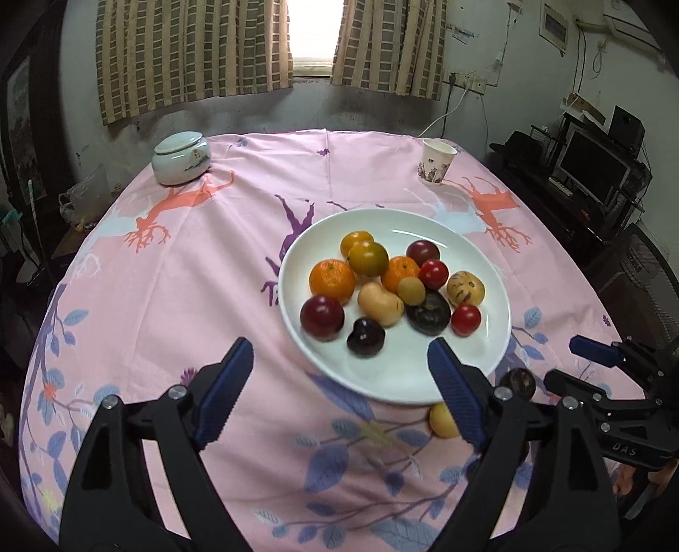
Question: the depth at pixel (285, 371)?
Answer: 22.0 centimetres

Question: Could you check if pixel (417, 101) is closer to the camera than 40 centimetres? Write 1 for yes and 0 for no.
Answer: 0

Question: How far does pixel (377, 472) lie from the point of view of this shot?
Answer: 16.1 centimetres

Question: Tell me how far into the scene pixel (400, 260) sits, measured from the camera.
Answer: 27.2 centimetres

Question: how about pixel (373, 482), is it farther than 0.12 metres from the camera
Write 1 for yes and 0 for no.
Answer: 1

